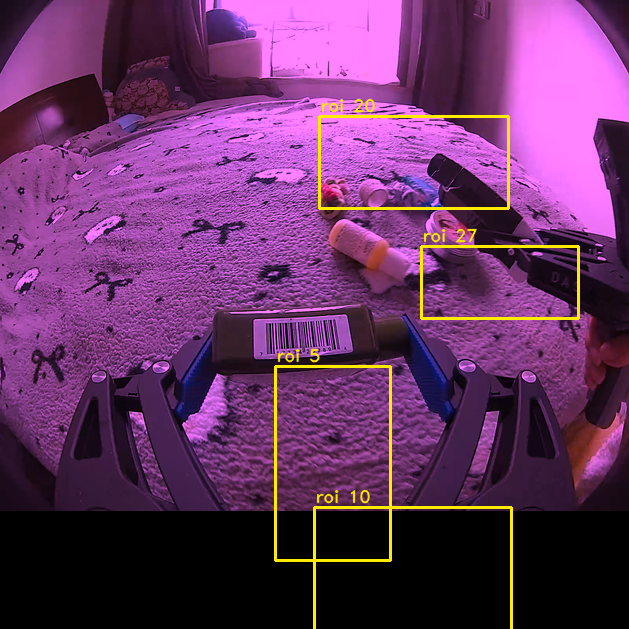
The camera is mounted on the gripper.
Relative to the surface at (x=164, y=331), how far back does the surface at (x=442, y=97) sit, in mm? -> 1094mm
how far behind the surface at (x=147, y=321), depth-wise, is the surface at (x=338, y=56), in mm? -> 1538mm
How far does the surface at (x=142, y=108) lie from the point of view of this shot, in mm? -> 999mm
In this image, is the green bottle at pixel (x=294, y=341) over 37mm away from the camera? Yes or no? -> yes
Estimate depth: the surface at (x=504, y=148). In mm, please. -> 1146mm
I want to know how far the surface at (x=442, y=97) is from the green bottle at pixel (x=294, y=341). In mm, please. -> 1867mm
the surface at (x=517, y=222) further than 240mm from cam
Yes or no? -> no
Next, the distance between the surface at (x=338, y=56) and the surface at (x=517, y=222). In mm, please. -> 2405mm
